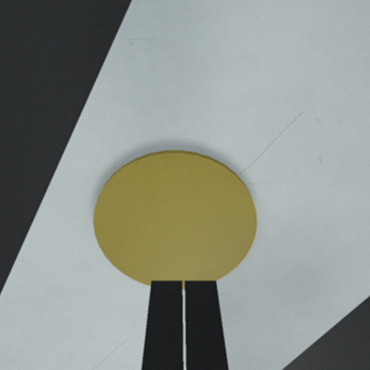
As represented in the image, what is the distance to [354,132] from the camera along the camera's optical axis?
0.168m

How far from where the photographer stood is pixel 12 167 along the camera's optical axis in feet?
0.567

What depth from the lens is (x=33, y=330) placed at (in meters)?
0.231

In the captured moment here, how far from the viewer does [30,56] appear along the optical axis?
0.485 feet

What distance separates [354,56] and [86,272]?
187 mm

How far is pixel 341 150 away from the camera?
17.2 cm

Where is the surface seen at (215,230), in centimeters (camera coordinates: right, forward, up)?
(1.7, 18.9, -2.6)

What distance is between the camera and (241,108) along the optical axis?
6.35 inches

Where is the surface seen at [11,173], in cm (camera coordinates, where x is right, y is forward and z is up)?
(-9.5, 17.5, 0.6)

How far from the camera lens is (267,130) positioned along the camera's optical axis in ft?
0.547

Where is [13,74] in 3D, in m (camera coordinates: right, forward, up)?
(-0.081, 0.151, 0.052)

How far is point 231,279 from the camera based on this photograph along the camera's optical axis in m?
0.211

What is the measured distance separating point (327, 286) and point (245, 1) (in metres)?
0.172

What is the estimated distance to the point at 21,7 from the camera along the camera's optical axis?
0.456 ft
